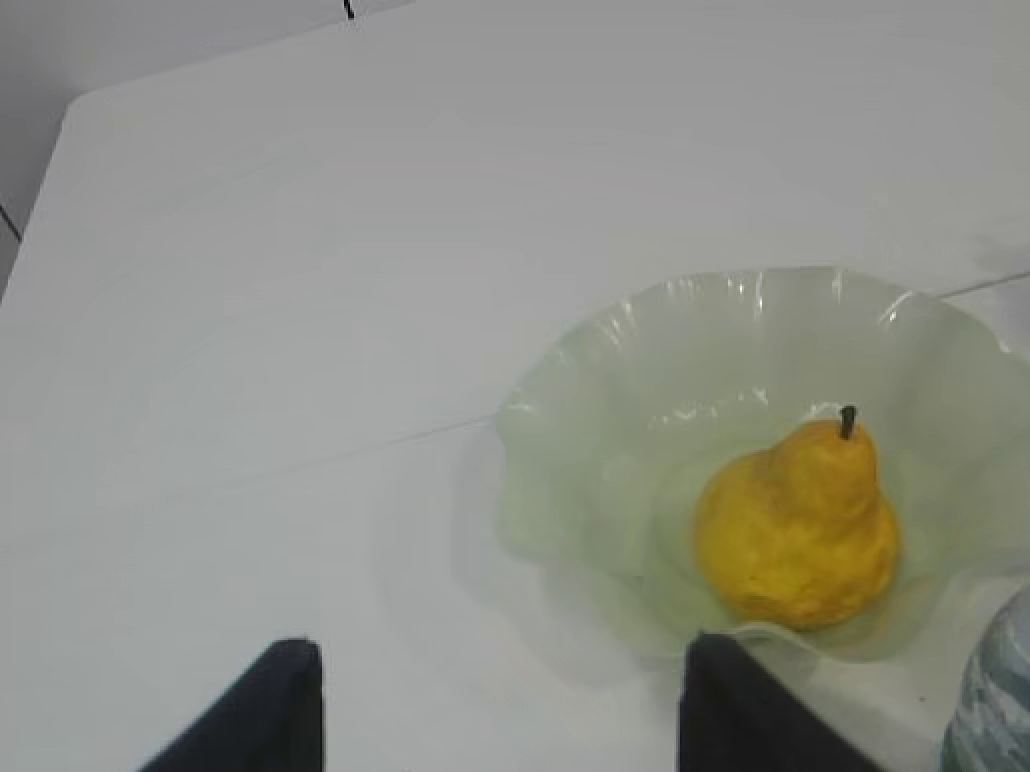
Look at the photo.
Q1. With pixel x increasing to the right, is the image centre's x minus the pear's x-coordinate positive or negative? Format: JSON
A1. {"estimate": "negative"}

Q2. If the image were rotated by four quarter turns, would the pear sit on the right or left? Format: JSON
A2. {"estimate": "right"}

